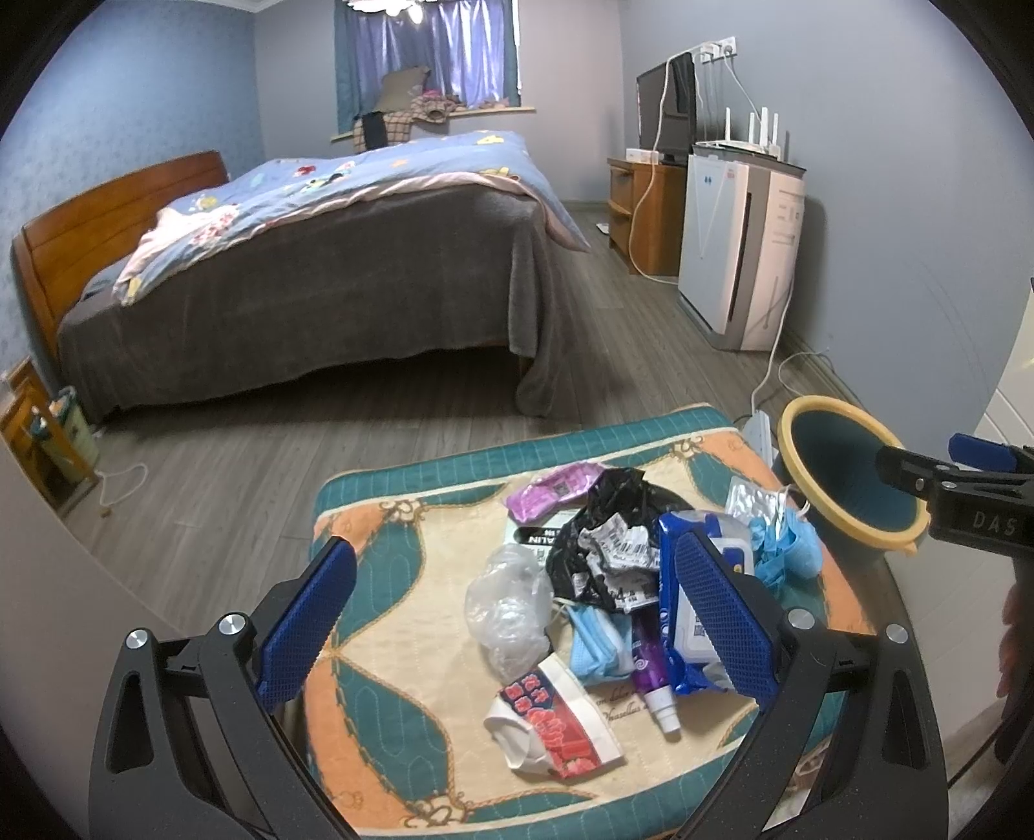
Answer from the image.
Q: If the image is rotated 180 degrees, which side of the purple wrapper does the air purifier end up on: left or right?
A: Left.
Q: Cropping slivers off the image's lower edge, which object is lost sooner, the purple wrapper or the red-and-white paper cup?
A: The red-and-white paper cup.
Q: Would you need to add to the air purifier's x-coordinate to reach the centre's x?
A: No.
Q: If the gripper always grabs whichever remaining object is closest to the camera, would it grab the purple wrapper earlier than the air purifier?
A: Yes.
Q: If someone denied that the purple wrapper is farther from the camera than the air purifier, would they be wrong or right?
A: Right.
